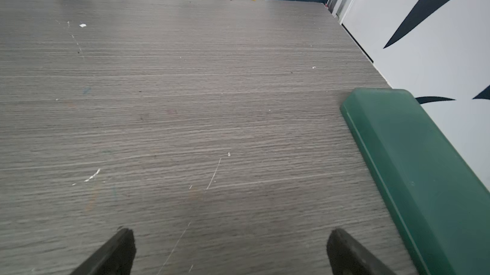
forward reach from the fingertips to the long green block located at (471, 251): 1.8 centimetres
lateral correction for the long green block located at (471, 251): right
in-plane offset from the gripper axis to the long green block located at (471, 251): 15.4 centimetres to the right, 3.9 centimetres down
